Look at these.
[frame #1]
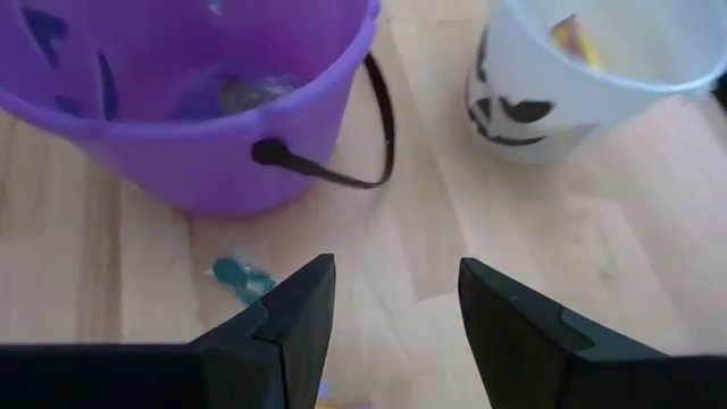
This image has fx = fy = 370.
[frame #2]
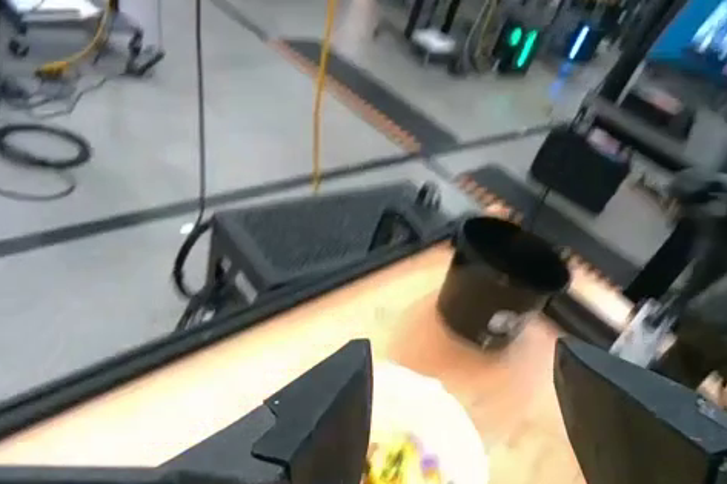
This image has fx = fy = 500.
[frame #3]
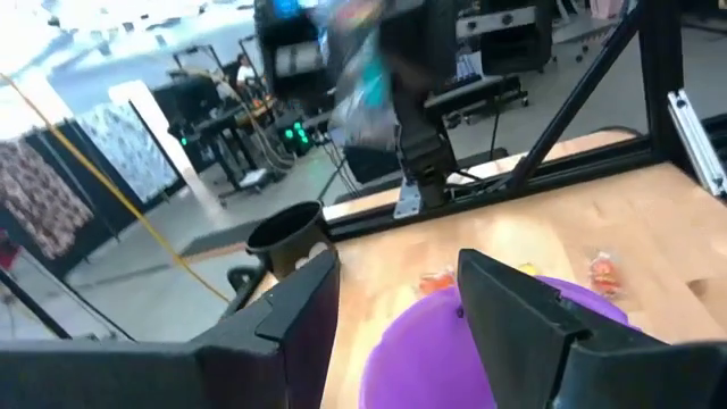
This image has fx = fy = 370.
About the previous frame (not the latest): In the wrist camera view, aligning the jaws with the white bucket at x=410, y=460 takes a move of 0.013 metres left and 0.202 metres down.
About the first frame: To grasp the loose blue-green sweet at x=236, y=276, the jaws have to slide left.
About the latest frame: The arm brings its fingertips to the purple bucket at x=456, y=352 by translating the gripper 0.067 metres right, 0.171 metres down and 0.160 metres forward.
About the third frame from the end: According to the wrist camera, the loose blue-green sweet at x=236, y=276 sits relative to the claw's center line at 0.073 metres down.
